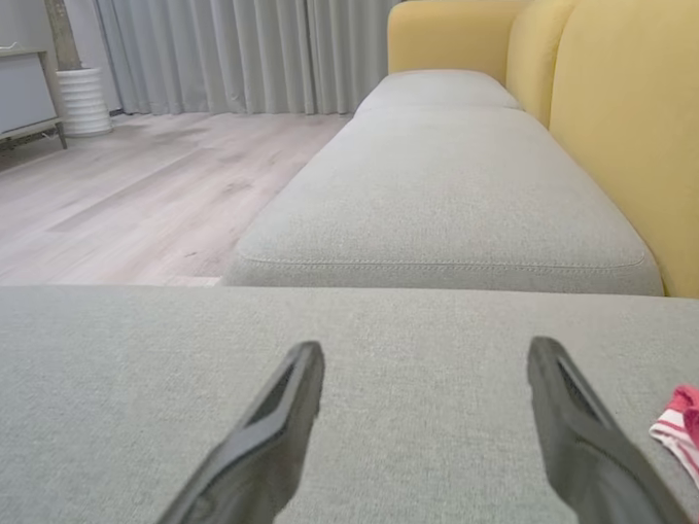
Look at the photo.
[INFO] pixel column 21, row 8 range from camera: 311 cm
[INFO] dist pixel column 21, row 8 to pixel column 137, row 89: 95 cm
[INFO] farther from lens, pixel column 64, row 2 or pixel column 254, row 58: pixel column 254, row 58
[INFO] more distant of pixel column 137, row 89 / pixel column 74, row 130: pixel column 137, row 89
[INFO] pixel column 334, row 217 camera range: 68 cm
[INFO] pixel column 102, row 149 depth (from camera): 293 cm
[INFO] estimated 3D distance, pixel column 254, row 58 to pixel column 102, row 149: 134 cm
